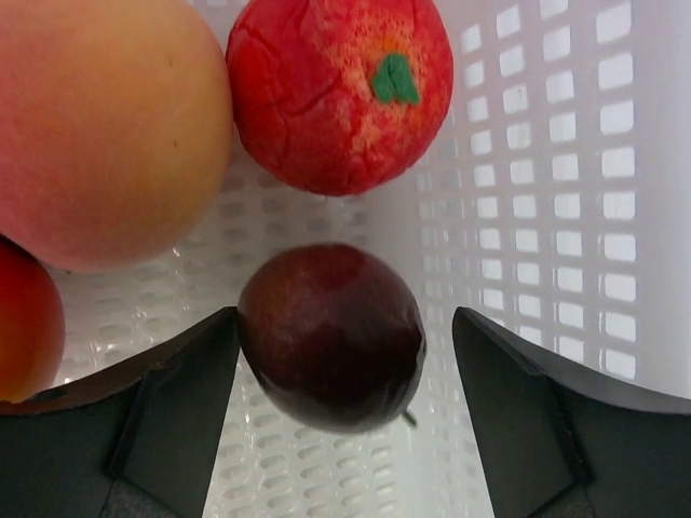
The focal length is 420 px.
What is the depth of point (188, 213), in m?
0.100
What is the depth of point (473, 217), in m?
0.146
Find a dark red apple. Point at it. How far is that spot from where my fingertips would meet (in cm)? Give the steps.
Where the fingertips would meet: at (344, 318), depth ~ 14.9 cm
Dark red apple: at (335, 345), depth ~ 11.2 cm
Forward = object depth - fingertip depth = 11.2 - 14.9 = -3.7 cm
Right of the fingertips ~ -0.2 cm
Down from the fingertips ~ 0.2 cm
Distance = sqrt(forward**2 + right**2 + down**2) = sqrt((-3.7)**2 + (-0.2)**2 + 0.2**2) = 3.7 cm
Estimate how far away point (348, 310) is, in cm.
11.5
